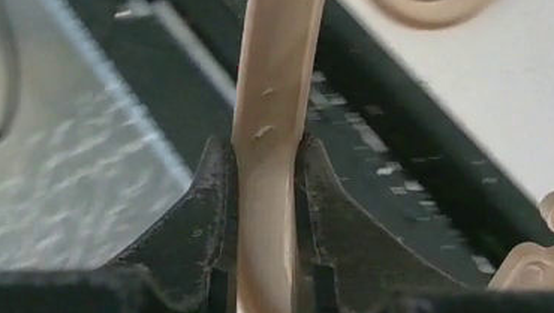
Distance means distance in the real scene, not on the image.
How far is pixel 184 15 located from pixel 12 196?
255 mm

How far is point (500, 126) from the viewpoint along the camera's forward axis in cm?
31.7

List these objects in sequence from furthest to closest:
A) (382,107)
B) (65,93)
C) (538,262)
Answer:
1. (65,93)
2. (382,107)
3. (538,262)

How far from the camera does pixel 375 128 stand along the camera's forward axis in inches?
14.06

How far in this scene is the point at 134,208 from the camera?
470 millimetres

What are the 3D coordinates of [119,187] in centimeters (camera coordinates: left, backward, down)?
(11.5, -47.5, 2.2)

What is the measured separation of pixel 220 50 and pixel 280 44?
10.74 inches

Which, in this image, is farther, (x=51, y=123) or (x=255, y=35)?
(x=51, y=123)

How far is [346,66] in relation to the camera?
1.179 ft

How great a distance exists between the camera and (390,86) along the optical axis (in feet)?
1.138

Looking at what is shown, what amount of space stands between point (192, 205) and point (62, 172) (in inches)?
17.28

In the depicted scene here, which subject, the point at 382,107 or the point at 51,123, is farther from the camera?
the point at 51,123

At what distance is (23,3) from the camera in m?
0.496

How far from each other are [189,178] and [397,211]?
14.7 centimetres

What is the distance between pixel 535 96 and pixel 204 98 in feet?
0.660

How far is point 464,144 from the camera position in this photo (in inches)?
13.01

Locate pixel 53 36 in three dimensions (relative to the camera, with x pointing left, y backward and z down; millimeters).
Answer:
(171, -484, -91)

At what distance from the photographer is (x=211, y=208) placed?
0.100 m

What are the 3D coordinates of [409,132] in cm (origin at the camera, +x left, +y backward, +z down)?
(-7.1, -34.7, -1.3)

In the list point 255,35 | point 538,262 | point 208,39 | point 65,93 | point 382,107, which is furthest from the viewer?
point 65,93

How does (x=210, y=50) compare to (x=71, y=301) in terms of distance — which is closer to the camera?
(x=71, y=301)

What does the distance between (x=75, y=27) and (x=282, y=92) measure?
37.3cm

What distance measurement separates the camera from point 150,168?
45.3 cm
